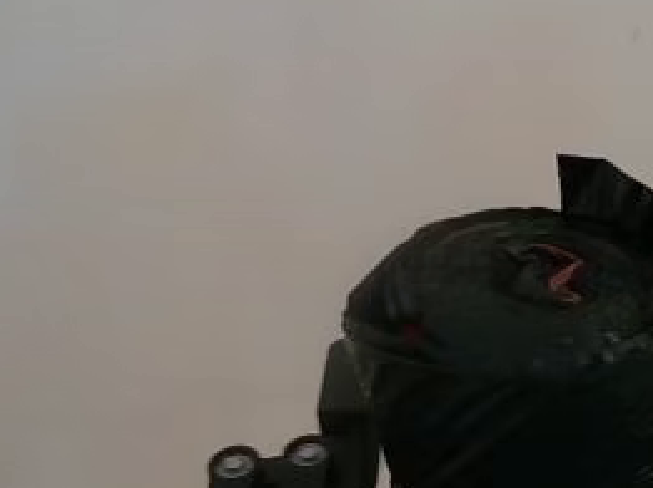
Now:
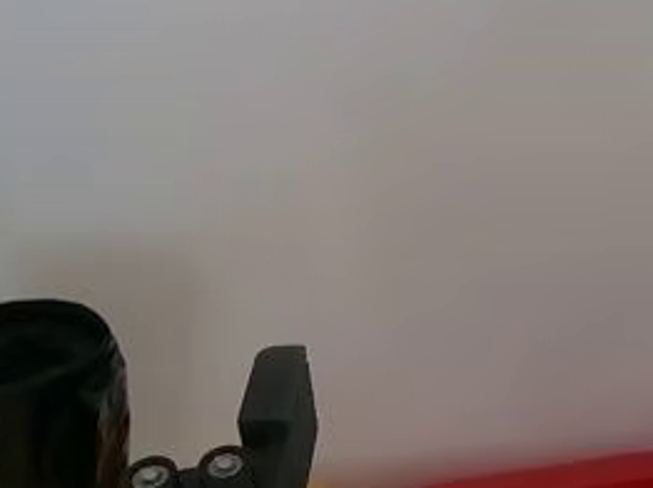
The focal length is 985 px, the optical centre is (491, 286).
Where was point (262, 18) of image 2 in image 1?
out of view
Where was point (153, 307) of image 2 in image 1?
out of view
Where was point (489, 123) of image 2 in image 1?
out of view
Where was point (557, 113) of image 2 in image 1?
out of view
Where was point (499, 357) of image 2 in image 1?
out of view
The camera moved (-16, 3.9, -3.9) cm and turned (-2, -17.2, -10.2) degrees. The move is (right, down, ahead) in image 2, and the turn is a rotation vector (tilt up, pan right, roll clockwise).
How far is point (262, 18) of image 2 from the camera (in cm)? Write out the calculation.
Match in image 1: out of view, so can't triangulate
Depth ≈ 27.5 cm
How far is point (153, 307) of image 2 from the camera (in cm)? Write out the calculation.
Match in image 1: out of view, so can't triangulate
Depth ≈ 30.2 cm
